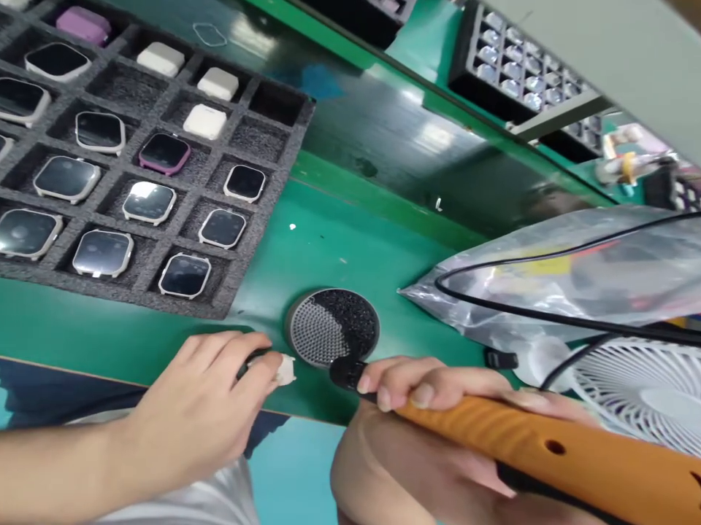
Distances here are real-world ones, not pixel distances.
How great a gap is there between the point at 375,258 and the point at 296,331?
172 mm

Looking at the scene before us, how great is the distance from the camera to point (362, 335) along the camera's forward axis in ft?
0.974

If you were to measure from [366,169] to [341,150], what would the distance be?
55mm

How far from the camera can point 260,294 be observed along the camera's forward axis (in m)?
0.249

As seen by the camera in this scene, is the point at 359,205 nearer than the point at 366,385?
No

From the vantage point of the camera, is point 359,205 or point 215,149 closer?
point 215,149

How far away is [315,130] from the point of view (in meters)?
0.338

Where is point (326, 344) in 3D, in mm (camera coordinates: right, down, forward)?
(-28, 124, 277)

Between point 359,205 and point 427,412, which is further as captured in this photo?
point 359,205

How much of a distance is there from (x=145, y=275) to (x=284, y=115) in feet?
0.980

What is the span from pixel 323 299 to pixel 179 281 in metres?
0.163

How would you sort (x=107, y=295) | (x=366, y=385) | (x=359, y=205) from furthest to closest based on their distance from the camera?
(x=359, y=205)
(x=366, y=385)
(x=107, y=295)

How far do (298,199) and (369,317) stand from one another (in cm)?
21.2

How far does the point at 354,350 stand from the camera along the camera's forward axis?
0.294m

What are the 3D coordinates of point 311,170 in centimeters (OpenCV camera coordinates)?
(-5.2, -17.0, 32.4)

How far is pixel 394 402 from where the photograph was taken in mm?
178

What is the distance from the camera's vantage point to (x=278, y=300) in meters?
0.263

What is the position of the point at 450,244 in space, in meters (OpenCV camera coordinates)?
(0.147, -0.040, 0.462)

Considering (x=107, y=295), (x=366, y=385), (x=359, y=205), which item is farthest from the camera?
(x=359, y=205)

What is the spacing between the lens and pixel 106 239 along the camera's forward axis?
0.130m

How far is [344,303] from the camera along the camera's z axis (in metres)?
0.287

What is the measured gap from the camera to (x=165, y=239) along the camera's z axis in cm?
15.7

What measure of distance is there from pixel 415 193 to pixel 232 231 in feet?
1.092
